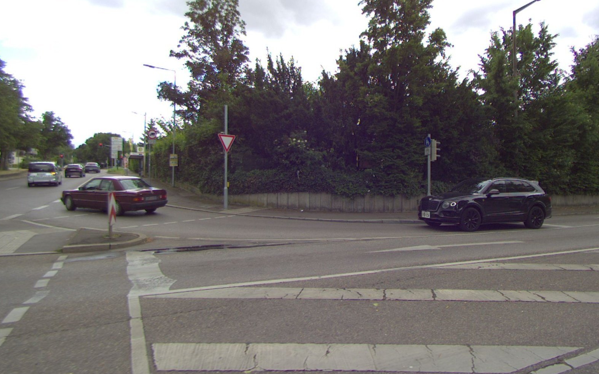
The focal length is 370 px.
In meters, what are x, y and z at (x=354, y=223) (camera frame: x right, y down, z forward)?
(1.76, 1.12, 11.95)

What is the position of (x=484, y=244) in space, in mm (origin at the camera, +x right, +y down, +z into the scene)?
(4321, 1284, 8496)

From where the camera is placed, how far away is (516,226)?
38.8 ft

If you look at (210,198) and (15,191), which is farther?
(15,191)

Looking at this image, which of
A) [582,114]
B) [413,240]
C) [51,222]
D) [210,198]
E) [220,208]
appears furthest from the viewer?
[582,114]

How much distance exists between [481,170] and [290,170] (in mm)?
10171

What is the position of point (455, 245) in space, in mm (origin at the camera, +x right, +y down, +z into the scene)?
(3541, 1264, 8279)

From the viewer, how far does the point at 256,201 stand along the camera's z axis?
17094mm

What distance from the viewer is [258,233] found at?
9654 millimetres

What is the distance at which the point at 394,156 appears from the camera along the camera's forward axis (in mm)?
16761

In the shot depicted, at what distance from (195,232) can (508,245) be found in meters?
7.60

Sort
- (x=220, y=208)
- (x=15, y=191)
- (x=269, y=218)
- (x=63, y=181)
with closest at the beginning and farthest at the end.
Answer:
(x=269, y=218) < (x=220, y=208) < (x=15, y=191) < (x=63, y=181)

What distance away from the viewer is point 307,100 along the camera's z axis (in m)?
17.1

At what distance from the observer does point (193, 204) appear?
51.8 feet

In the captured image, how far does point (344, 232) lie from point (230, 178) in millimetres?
9261

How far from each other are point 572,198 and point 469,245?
69.6 ft

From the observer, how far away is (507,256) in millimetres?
6893

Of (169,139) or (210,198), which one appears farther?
(169,139)

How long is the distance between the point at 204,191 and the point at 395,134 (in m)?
10.0

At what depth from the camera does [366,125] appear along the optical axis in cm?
1763

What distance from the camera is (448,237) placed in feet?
30.1

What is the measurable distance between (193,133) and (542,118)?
20.0m

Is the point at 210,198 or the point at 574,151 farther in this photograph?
the point at 574,151
